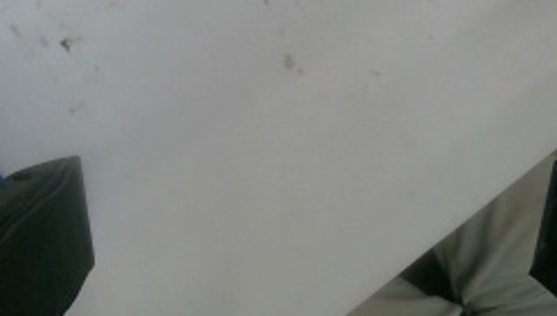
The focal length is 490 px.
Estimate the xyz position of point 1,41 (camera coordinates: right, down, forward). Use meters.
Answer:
(-0.177, -0.074, 0.306)

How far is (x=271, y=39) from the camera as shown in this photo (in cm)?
32.4

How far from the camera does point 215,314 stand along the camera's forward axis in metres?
0.328

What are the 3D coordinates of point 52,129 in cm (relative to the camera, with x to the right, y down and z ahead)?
(-14.6, -1.8, 31.1)

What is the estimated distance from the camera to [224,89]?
32.2 cm

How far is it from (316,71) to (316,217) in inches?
3.88

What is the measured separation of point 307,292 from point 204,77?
160 millimetres

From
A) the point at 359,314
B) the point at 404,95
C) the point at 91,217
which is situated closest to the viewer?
the point at 91,217

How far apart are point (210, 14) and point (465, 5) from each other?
0.572ft

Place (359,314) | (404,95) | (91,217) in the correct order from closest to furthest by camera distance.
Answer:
(91,217) < (404,95) < (359,314)

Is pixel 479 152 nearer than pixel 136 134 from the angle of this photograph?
No

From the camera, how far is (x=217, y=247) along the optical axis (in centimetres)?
32.6

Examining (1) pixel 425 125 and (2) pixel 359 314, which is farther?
(2) pixel 359 314

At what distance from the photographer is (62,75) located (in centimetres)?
31.1

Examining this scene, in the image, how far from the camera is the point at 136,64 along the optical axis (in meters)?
0.315

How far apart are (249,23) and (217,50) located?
0.027 meters

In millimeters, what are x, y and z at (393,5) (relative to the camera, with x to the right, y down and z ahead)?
(77, -103, 333)

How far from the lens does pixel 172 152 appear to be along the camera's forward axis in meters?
0.320

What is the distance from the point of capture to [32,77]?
309 millimetres

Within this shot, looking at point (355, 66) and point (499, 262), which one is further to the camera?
point (499, 262)

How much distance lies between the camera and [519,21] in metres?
0.345

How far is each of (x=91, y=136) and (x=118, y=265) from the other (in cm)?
8.6

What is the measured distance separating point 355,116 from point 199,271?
0.148m
